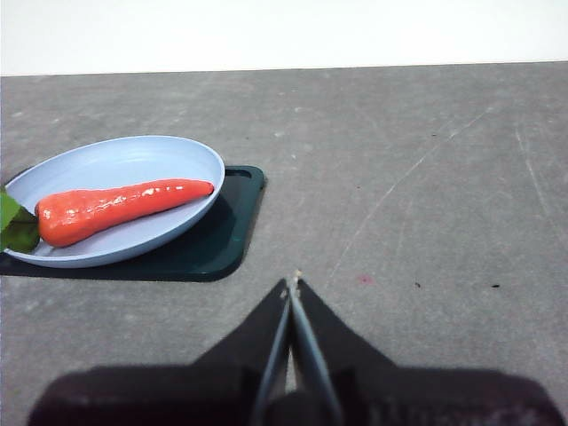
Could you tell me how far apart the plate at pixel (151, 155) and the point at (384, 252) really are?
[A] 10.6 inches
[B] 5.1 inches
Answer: A
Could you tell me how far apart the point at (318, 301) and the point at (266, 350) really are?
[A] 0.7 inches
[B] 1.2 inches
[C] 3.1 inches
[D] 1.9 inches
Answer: B
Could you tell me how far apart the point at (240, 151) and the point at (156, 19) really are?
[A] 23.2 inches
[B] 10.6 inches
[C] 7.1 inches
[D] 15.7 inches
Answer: D
